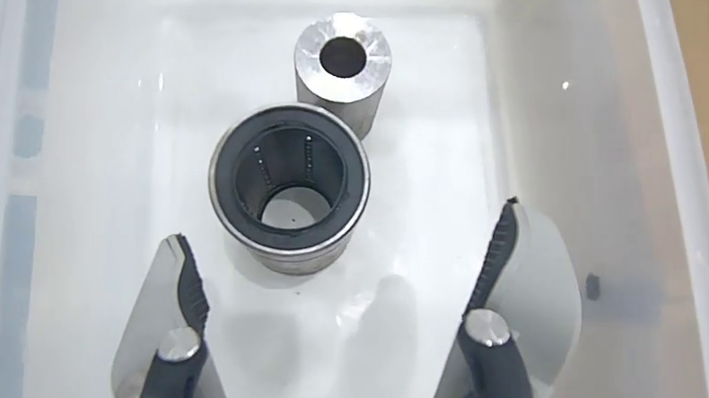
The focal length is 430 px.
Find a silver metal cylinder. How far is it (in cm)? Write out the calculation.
Location: (342, 59)
Edge pixels: (298, 39), (383, 90)
Size in pixels = √((383 - 298)² + (90 - 39)²) = 99 px
Real size ≈ 3.9 cm
Depth = focal length · real size / size in pixels = 430 · 3.9 / 99 = 16.9 cm
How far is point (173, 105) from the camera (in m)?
0.21
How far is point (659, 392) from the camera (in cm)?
12.2
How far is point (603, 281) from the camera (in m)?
0.15
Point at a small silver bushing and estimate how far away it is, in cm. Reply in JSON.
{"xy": [290, 184], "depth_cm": 19.5}
